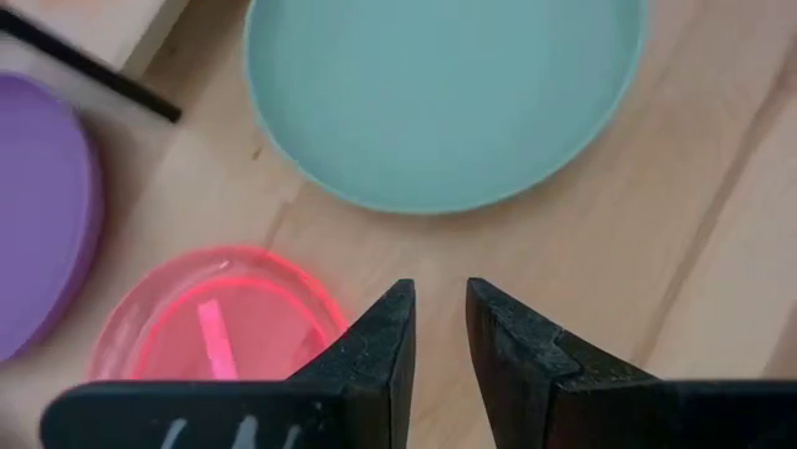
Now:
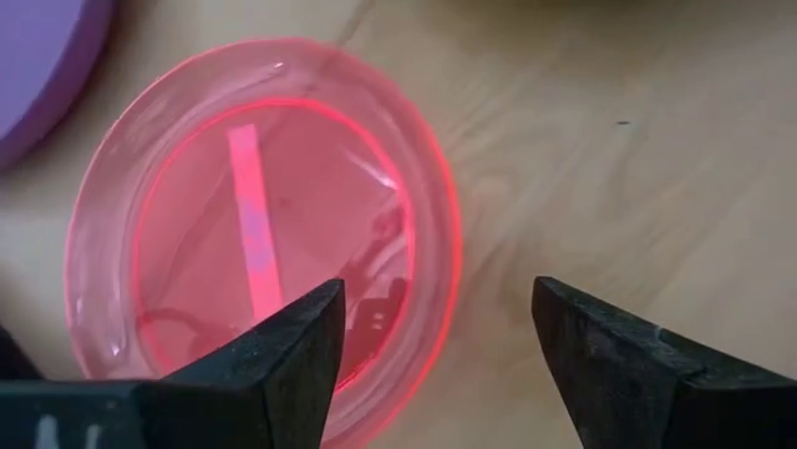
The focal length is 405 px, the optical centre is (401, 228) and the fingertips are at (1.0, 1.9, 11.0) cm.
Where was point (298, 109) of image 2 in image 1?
[246, 287]
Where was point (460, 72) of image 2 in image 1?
[352, 255]
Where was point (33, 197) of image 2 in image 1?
[48, 370]
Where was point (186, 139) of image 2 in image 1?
[166, 313]
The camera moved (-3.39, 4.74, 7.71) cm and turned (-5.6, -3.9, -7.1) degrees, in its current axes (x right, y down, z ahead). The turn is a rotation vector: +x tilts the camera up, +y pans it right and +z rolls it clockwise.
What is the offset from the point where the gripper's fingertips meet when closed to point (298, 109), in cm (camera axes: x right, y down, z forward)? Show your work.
Match in image 1: (246, 287)
Lens distortion: small
Corrected for the turn = (246, 287) rotated by (5.6, 3.9, 7.1) degrees = (274, 229)
Parallax in y = 229 - 109 = 120 px
Pixels from centre = 229 - 228 = 1 px
Depth = (focal length * move down - pixels from centre * move ahead) / parallax = (405 * 4.74 - 1 * 7.71) / 120 = (1919.7 - 7.71) / 120 = 1911.99 / 120 = 15.9 cm
Right of the camera = (x - centre x) * depth / focal length = (298 - 401) * 15.9 / 405 = -4.0 cm
Down from the camera = (y - centre y) * depth / focal length = (109 - 228) * 15.9 / 405 = -4.7 cm
Offset = (right, down, depth) - fingertips = (-4.0, -4.7, 15.9) - (1.0, 1.9, 11.0) = (-5.0, -6.6, 4.9) cm
Between the fingers? no
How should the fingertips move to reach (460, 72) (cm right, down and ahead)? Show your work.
Match in image 1: (352, 255)
Lens distortion: small
Corrected for the turn = (352, 255) rotated by (5.6, 3.9, 7.1) degrees = (379, 211)
Parallax in y = 211 - 72 = 139 px
Pixels from centre = 211 - 228 = -17 px
Depth = (focal length * move down - pixels from centre * move ahead) / parallax = (405 * 4.74 - (-17) * 7.71) / 139 = (1919.7 - (-131.07)) / 139 = 2050.77 / 139 = 14.8 cm
Right of the camera = (x - centre x) * depth / focal length = (460 - 401) * 14.8 / 405 = 2.2 cm
Down from the camera = (y - centre y) * depth / focal length = (72 - 228) * 14.8 / 405 = -5.7 cm
Offset = (right, down, depth) - fingertips = (2.2, -5.7, 14.8) - (1.0, 1.9, 11.0) = (1.2, -7.6, 3.8) cm
Between the fingers? no
